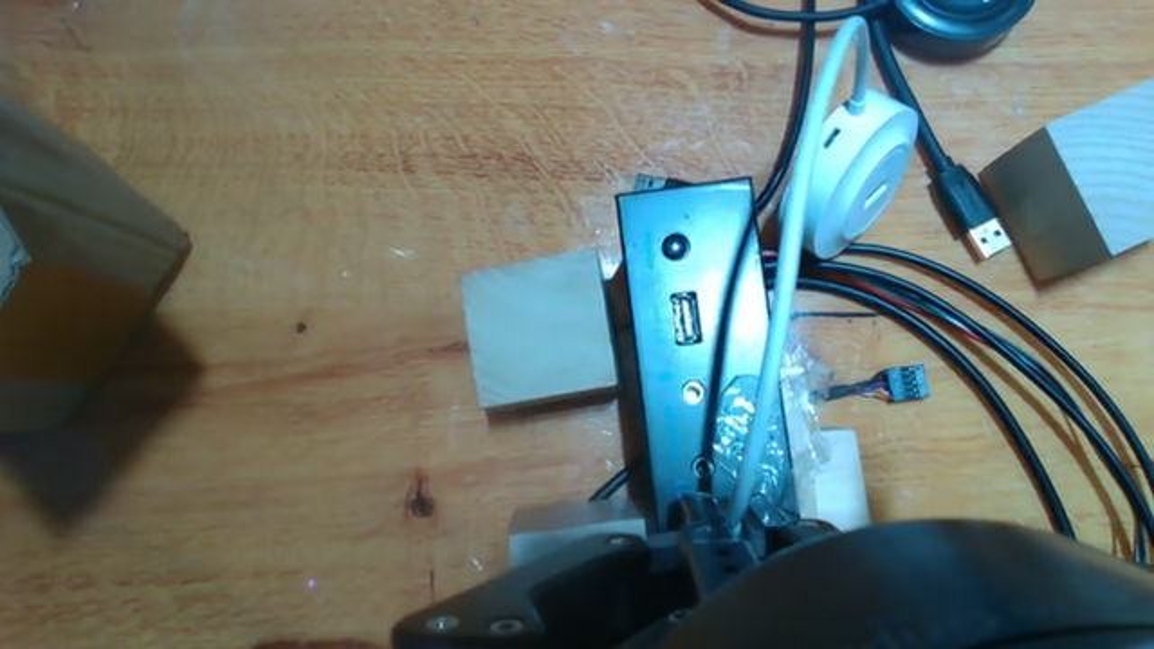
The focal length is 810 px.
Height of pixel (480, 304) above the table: 5.1 cm
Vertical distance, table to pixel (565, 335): 5.1 cm
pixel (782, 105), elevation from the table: 0.0 cm
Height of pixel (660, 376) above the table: 8.0 cm
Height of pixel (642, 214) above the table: 7.9 cm
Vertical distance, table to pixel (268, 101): 0.0 cm
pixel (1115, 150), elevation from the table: 5.1 cm
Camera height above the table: 32.4 cm
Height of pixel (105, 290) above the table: 3.7 cm
